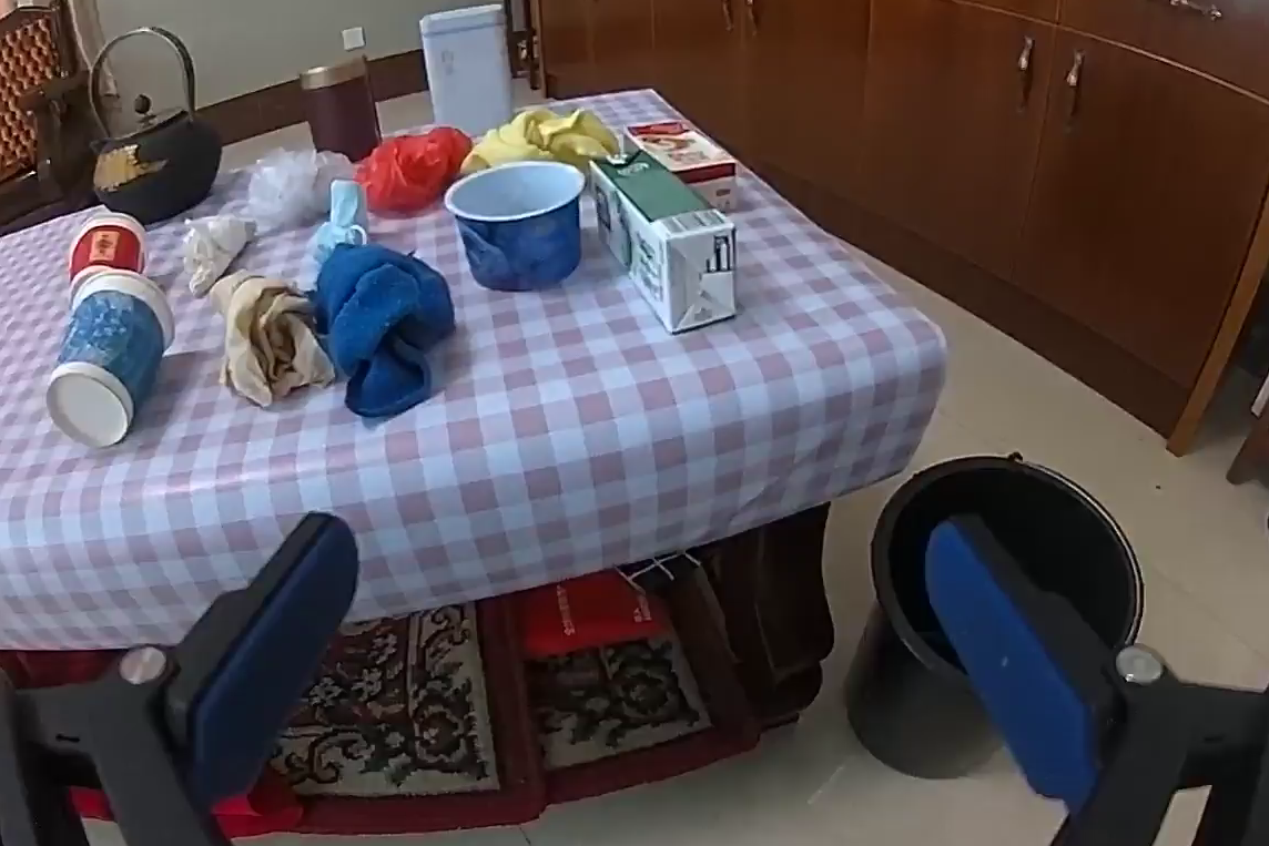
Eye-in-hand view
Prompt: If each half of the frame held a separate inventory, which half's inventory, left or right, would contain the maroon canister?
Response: left

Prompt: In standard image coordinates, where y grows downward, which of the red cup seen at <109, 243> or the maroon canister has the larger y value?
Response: the red cup

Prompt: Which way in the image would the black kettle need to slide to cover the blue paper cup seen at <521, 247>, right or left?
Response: right

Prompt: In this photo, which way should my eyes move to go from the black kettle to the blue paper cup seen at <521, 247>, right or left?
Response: right

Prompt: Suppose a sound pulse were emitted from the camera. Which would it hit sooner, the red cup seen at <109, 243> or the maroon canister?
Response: the red cup

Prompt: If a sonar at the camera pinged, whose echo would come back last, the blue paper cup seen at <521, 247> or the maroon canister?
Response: the maroon canister

